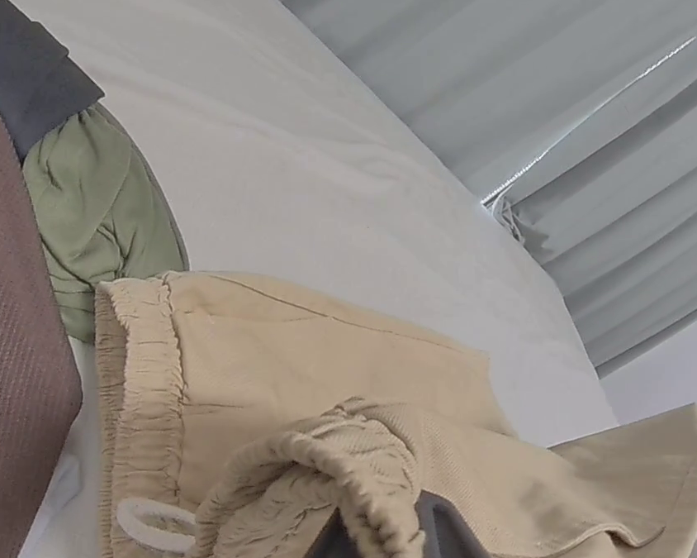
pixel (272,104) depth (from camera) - 52.8 cm
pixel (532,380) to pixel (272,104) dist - 59.4 cm
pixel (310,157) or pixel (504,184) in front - Pixel (310,157)
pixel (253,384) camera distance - 22.2 cm
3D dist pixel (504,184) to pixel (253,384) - 129.7 cm
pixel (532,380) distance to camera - 68.2 cm
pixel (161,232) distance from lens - 23.7 cm
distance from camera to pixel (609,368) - 197.6 cm
